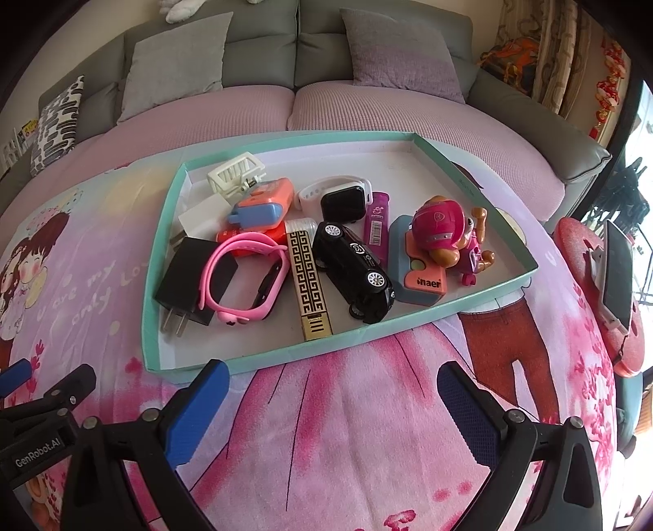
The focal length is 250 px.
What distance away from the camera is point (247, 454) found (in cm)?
11.4

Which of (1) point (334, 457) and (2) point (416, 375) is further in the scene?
(2) point (416, 375)

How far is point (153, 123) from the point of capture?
405mm

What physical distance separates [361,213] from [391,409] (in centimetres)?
14.8

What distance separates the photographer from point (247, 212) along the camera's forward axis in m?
0.160

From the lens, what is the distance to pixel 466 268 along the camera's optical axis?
0.524ft

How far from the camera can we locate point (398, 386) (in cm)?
13.9

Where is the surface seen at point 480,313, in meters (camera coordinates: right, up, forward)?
(0.113, -0.019, 0.166)

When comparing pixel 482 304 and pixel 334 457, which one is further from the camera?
pixel 482 304

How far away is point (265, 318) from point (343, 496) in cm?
12.0

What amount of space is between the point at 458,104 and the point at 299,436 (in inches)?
37.27

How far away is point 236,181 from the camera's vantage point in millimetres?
204

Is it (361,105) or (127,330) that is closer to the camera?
(127,330)

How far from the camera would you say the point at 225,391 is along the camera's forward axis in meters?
0.099

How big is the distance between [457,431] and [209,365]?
143 millimetres

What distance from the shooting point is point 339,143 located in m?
0.264

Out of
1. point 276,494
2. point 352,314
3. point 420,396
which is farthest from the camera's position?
point 352,314

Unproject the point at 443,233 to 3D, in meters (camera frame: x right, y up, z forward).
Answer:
(0.067, 0.033, 0.137)

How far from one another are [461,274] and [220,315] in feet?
0.578

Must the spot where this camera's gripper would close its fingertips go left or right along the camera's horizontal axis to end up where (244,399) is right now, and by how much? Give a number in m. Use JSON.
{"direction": "left", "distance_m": 0.052}

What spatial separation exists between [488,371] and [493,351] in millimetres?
16

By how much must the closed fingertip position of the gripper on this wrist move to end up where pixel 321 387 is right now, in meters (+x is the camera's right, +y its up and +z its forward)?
(-0.006, -0.021, 0.010)

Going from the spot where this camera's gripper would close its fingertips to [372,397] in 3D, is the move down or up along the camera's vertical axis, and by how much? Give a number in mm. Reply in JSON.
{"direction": "down", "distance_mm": 27}

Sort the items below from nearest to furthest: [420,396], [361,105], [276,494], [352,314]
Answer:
[276,494] → [420,396] → [352,314] → [361,105]

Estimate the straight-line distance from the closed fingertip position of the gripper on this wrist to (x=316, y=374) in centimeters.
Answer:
2.3

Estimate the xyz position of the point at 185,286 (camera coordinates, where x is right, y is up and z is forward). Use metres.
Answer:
(-0.092, 0.002, 0.140)

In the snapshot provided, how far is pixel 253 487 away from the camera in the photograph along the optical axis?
0.339ft
